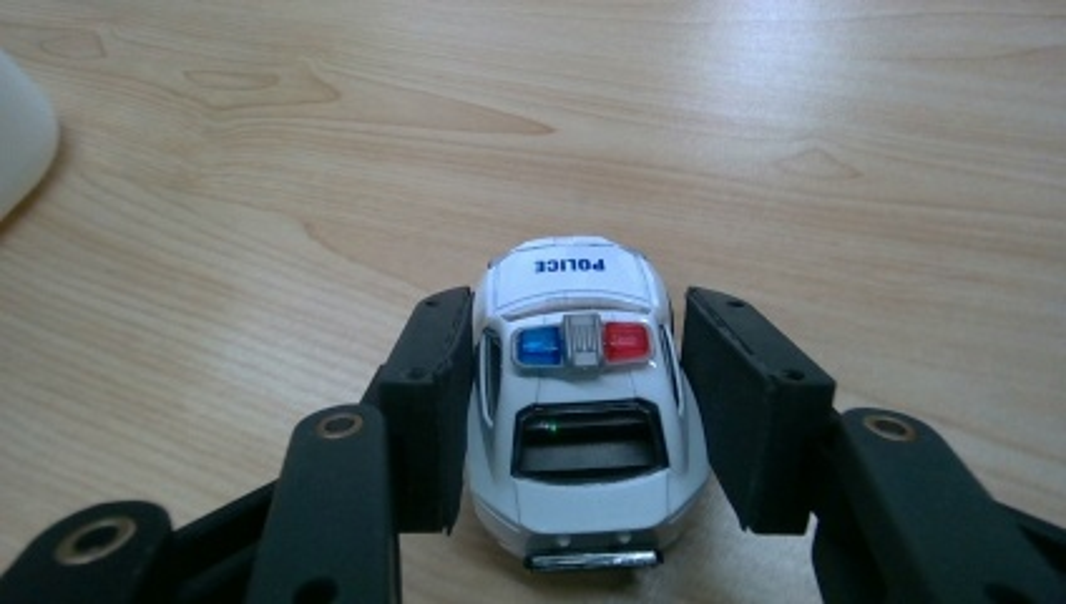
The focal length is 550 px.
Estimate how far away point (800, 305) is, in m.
0.126
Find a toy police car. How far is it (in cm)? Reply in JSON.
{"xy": [576, 388], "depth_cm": 8.4}
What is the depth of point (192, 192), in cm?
16.0
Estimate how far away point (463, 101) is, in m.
0.170
